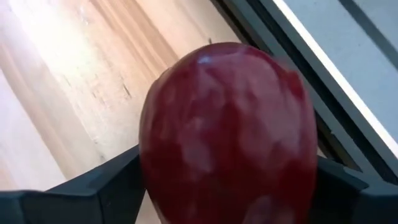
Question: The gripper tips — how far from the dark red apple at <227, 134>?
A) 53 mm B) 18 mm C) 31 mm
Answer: A

